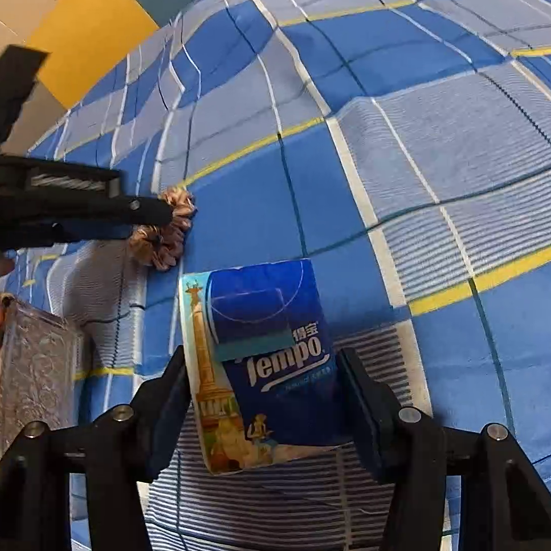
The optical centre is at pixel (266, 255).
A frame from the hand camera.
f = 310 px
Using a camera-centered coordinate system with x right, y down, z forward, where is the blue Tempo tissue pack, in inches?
(-0.1, 1.1, 3.9)
